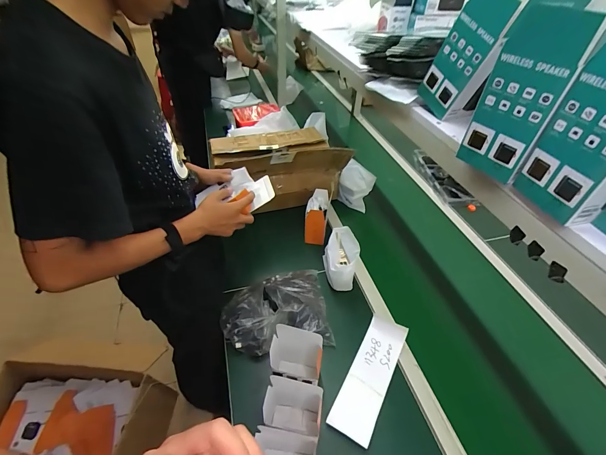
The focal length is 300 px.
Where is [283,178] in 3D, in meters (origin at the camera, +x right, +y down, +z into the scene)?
(-0.066, -0.166, 1.007)

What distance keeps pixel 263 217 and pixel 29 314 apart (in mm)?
1466

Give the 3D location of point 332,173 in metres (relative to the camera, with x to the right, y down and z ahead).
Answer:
(0.103, -0.191, 1.047)

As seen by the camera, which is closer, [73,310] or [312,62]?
[73,310]

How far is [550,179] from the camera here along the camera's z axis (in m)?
0.352

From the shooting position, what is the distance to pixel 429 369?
1126 mm

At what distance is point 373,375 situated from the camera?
70.2cm

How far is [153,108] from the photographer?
561 mm

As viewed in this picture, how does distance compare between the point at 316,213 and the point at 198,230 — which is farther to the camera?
the point at 316,213

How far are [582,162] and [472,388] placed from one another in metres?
0.976

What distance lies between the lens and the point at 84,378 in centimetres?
111.6

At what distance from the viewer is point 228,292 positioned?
2.774 feet

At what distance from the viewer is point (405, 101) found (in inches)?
23.50

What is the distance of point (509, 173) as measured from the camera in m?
0.401

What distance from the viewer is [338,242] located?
828mm

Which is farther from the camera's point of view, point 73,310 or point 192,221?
point 73,310

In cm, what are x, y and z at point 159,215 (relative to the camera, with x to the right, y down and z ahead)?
(-27.7, -2.3, 57.7)

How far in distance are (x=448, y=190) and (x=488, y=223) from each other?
191mm

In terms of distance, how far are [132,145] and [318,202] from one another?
0.582 metres

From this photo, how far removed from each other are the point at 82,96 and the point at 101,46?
113 millimetres

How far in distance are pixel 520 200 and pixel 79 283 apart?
0.661m

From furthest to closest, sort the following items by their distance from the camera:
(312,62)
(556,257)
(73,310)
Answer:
(312,62)
(73,310)
(556,257)

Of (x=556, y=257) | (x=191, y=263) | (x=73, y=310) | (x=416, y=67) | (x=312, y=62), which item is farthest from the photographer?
(x=312, y=62)
